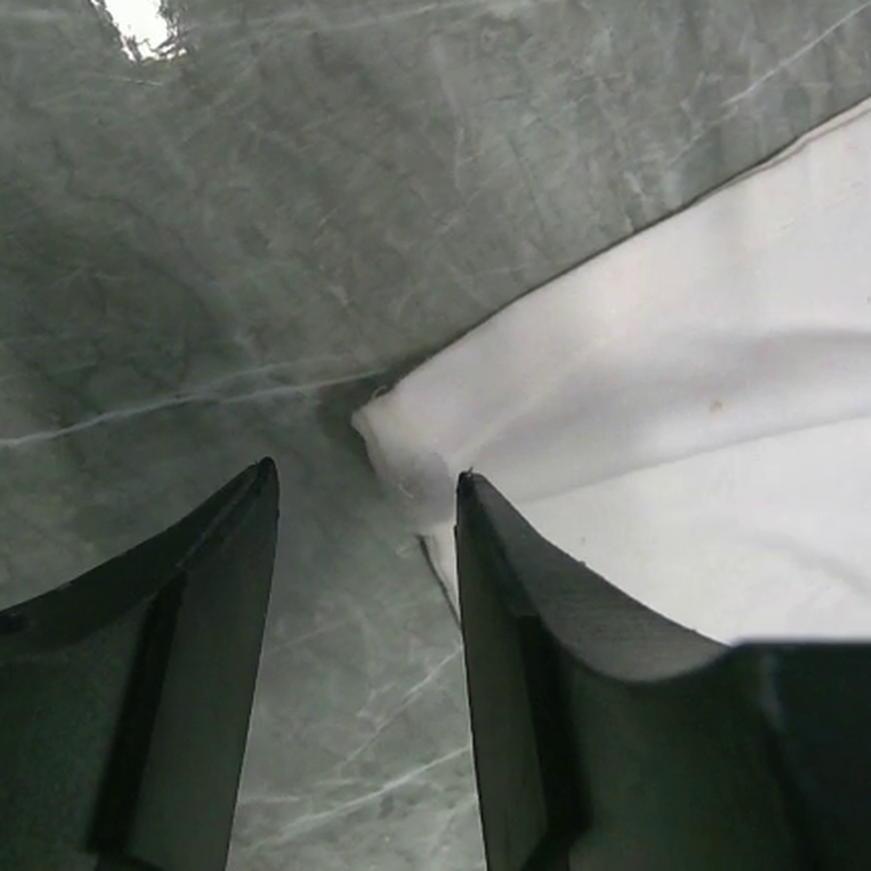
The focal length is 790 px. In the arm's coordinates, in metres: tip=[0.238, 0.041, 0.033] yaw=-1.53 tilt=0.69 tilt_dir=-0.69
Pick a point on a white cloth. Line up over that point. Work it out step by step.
White cloth: at (769, 413)
Going straight down, the gripper lands at: (316, 438)
Offset right in the image ≈ 0.144 m
Offset up in the image ≈ -0.022 m (as if seen from straight overhead; perspective puts the point's pixel above the landing spot)
Image right, in the arm's axes = (cos(yaw), sin(yaw)) = (cos(-1.53), sin(-1.53)) = (0.041, -0.999)
Image up, in the arm's axes = (-sin(yaw), cos(yaw)) = (0.999, 0.041)
Move = offset right × image right + offset up × image up = 0.144 × (0.041, -0.999) + (-0.022) × (0.999, 0.041) = (-0.016, -0.145) m
Goal = tip + move = (0.238, 0.041) + (-0.016, -0.145) = (0.222, -0.104) m
Length of the move = √((-0.016)² + (-0.145)²) = 0.146 m
Lined up before moving (within 0.02 m)? 0.146 ≥ 0.02, so no
